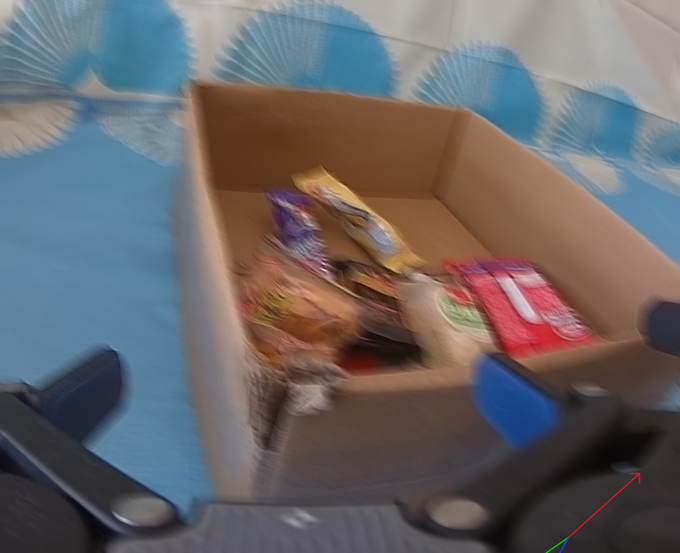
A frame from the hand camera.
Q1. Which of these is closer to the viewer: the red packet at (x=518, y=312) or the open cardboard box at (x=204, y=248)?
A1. open cardboard box

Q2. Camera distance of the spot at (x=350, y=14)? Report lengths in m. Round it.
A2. 0.69

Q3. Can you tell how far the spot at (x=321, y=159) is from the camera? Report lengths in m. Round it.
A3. 0.50

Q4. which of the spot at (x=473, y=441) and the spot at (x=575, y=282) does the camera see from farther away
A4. spot at (x=575, y=282)

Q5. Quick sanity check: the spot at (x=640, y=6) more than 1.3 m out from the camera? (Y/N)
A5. N

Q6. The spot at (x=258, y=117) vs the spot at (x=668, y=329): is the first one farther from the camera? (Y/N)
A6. Y

